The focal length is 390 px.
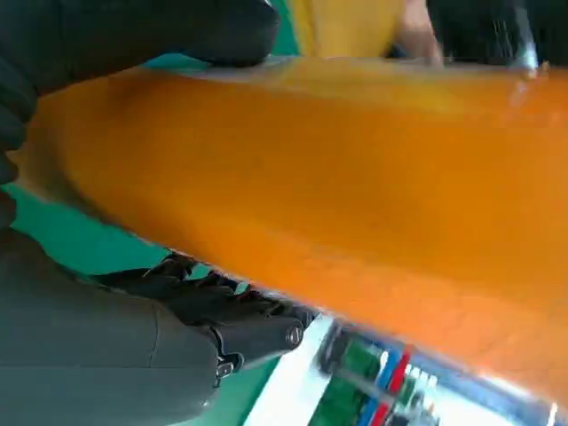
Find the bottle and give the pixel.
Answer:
(391, 195)

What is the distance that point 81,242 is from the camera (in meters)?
0.318

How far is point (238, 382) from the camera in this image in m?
0.687

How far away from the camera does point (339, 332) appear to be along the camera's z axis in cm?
107.0

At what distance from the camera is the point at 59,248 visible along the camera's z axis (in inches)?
11.88

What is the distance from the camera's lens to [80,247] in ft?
1.043

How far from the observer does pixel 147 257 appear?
1.290 ft
